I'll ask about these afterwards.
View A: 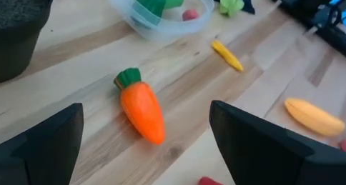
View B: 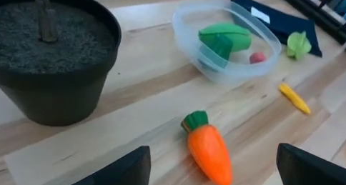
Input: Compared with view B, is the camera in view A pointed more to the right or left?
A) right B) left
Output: A
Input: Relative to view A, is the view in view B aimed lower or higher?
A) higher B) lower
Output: A
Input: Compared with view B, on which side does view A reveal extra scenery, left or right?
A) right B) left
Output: A
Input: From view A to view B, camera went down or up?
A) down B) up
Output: B
